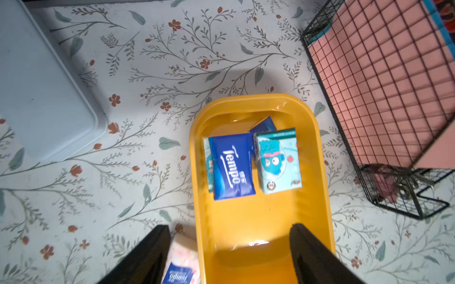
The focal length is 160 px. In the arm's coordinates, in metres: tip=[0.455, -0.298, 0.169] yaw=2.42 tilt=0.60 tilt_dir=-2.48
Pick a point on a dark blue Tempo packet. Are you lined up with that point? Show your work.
Dark blue Tempo packet: at (231, 170)
Going straight down, the gripper lands at: (217, 198)
Offset right in the image: about 0.016 m
Offset up in the image: about 0.030 m
Image right, in the arm's axes = (cos(yaw), sin(yaw)) = (cos(2.42), sin(2.42)) = (-0.751, 0.661)
Image up, in the arm's axes = (-sin(yaw), cos(yaw)) = (-0.661, -0.751)
Move = offset right * image right + offset up * image up = 0.016 * (-0.751, 0.661) + 0.030 * (-0.661, -0.751) = (-0.032, -0.012) m
Goal = tip + move = (0.455, -0.298) + (-0.032, -0.012) = (0.423, -0.310) m
Length of the move = sqrt((-0.032)^2 + (-0.012)^2) = 0.034 m
Lined up (within 0.02 m)? 0.034 >= 0.02, so no
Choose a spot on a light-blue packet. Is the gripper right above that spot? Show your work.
Light-blue packet: at (278, 162)
Going straight down, the gripper lands at: (217, 198)
Offset right in the image: about 0.074 m
Offset up in the image: about 0.038 m
Image right, in the arm's axes = (cos(yaw), sin(yaw)) = (cos(2.42), sin(2.42)) = (-0.751, 0.661)
Image up, in the arm's axes = (-sin(yaw), cos(yaw)) = (-0.661, -0.751)
Move = offset right * image right + offset up * image up = 0.074 * (-0.751, 0.661) + 0.038 * (-0.661, -0.751) = (-0.081, 0.020) m
Goal = tip + move = (0.455, -0.298) + (-0.081, 0.020) = (0.374, -0.278) m
Length of the move = sqrt((-0.081)^2 + 0.020^2) = 0.083 m
Lined up (within 0.02 m)? 0.083 >= 0.02, so no
